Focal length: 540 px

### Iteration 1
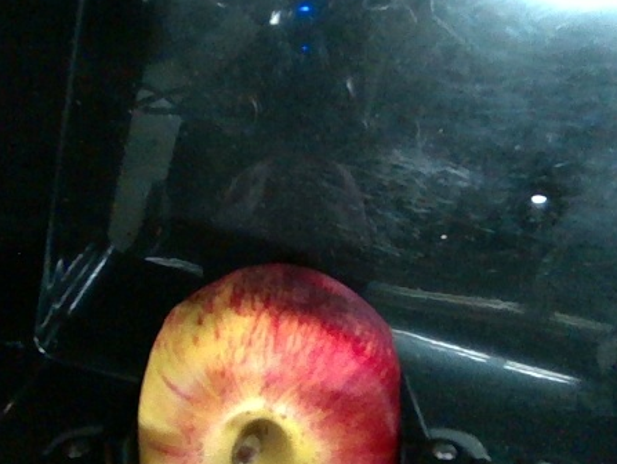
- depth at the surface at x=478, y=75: 15.3 cm
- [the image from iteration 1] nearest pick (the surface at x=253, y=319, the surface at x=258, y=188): the surface at x=253, y=319

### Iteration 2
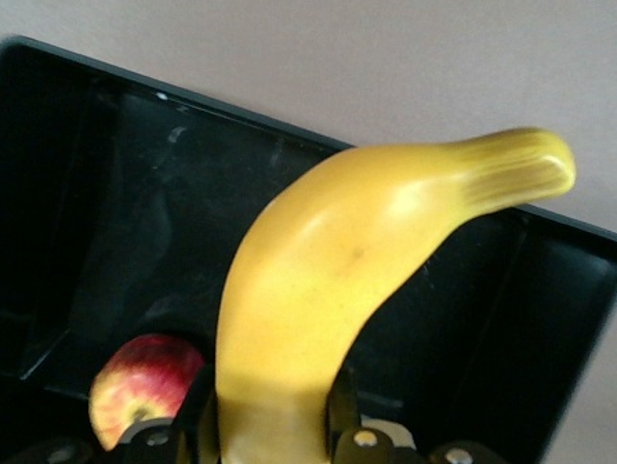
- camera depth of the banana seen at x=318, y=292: 12.7 cm
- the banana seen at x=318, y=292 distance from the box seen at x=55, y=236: 28.1 cm

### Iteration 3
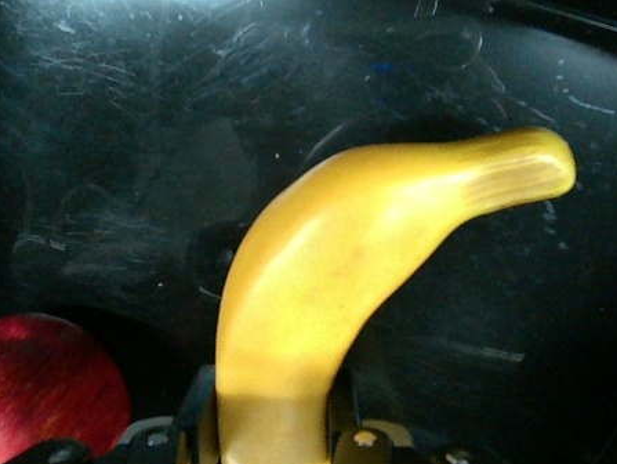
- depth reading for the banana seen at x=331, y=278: 12.7 cm
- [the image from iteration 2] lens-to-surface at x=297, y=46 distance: 33.0 cm
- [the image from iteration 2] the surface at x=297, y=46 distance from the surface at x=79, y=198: 17.1 cm

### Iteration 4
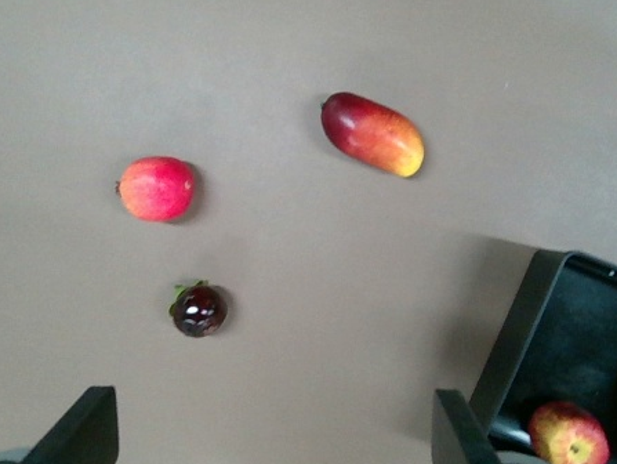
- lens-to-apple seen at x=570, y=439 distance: 55.3 cm
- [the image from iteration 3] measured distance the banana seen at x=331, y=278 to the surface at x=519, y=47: 8.8 cm
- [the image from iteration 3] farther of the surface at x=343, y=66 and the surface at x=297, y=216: the surface at x=343, y=66
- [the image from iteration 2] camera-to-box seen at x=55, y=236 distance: 35.1 cm
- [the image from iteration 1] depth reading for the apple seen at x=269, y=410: 11.8 cm
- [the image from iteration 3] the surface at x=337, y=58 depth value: 16.1 cm
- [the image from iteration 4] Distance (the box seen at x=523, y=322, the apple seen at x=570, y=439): 13.1 cm
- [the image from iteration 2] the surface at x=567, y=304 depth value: 30.6 cm
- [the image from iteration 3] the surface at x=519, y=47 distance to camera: 15.1 cm
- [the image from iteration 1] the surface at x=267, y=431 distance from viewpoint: 12.0 cm
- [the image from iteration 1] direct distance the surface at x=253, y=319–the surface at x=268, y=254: 6.0 cm
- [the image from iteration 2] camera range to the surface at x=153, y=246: 35.4 cm
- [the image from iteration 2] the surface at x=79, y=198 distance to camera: 34.7 cm
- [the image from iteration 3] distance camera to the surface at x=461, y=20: 15.1 cm
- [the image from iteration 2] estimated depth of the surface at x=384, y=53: 33.2 cm
